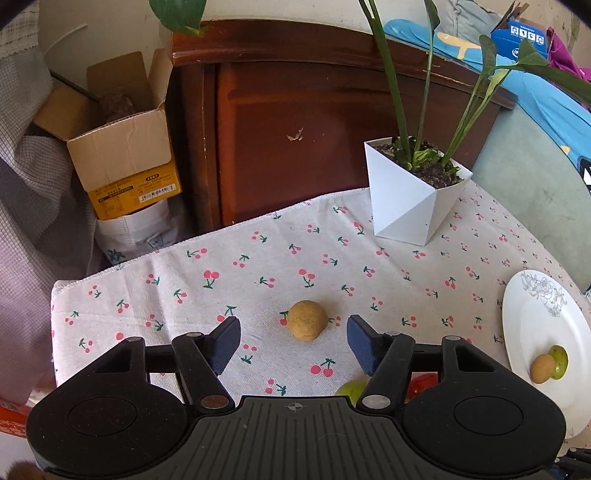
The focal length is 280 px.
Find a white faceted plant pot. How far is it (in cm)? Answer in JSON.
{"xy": [406, 199], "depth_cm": 22.2}
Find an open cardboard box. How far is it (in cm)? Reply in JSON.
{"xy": [121, 148], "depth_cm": 25.1}
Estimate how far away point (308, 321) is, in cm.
17.4
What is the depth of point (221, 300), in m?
0.198
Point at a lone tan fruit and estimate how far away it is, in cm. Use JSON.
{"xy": [307, 325], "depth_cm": 17.4}
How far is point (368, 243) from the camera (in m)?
0.261
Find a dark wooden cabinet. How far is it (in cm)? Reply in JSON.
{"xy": [314, 129], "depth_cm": 22.1}
